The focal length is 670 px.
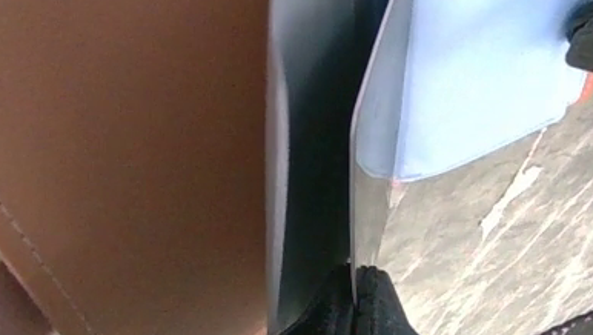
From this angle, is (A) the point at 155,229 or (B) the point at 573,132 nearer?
(A) the point at 155,229

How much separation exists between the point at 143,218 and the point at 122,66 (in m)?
0.03

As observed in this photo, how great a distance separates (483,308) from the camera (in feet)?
0.90

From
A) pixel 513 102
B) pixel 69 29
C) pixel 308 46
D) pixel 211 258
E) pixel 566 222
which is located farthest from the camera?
pixel 566 222

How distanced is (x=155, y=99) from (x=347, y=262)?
6.1 cm

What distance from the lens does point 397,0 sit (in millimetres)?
125

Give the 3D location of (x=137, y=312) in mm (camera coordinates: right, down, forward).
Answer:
(-32, 29, 138)

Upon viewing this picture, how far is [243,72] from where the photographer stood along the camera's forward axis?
0.12 metres

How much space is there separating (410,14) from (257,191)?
0.05 m

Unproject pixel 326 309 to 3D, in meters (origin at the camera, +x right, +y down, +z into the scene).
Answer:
(0.005, 0.024, 0.112)

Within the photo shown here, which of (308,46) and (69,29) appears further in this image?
(308,46)

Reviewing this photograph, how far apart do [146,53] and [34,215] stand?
3.2cm

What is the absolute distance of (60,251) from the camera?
0.12m

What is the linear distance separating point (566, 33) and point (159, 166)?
0.10 metres

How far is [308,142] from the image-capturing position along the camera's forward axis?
129mm

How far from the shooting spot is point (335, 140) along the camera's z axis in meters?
0.14

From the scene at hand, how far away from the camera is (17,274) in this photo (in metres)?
0.12

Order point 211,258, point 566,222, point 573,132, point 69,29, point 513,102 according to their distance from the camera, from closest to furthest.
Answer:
point 69,29, point 211,258, point 513,102, point 573,132, point 566,222

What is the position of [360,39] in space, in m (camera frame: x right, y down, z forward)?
(0.013, -0.025, 0.130)

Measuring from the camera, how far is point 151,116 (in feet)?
0.38

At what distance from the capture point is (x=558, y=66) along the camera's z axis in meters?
0.17

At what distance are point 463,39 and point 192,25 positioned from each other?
0.07 m
